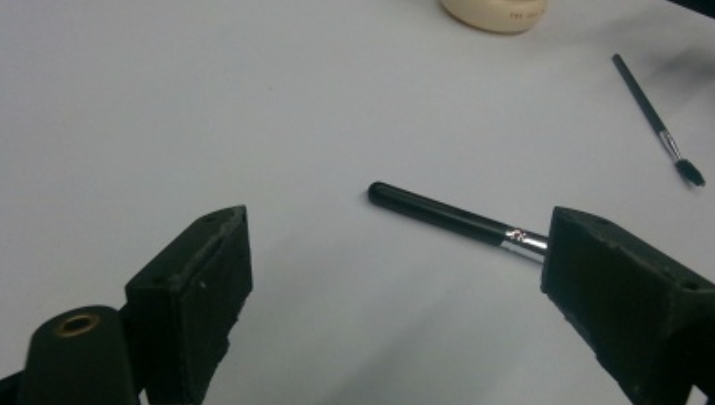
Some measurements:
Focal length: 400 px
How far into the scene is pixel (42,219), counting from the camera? 186 mm
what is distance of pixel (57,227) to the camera 185 mm
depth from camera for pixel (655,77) 351 mm
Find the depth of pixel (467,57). 330 mm
